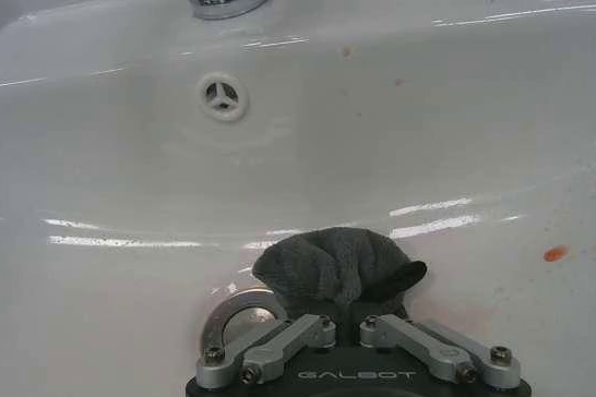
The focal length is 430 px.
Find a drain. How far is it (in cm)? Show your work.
Position in the image: (223, 94)
Edges: (200, 97), (247, 97)
Span in the image = 247 - 200 = 47 px
Physical span: about 2.6 cm
Distance from the camera = focal length * physical span / span in the image = 430 * 2.6 / 47 = 23.8 cm
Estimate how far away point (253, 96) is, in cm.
22.9
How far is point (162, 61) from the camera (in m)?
0.227
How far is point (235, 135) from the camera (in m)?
0.243
